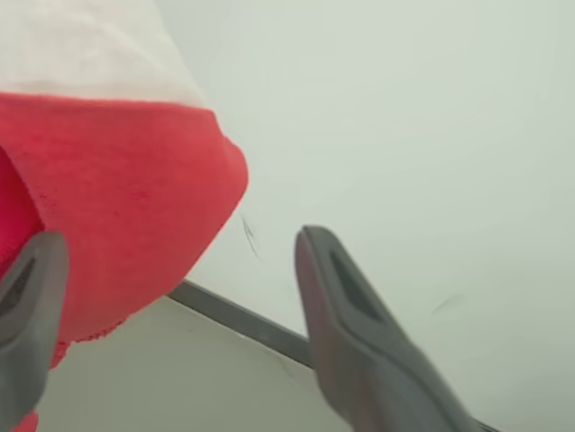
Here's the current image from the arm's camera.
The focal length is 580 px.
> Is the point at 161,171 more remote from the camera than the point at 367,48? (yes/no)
no
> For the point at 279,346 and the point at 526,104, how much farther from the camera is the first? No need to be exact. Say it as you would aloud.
twenty-five centimetres
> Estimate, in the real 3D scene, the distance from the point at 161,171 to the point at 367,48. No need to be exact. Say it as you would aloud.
fifty-eight centimetres
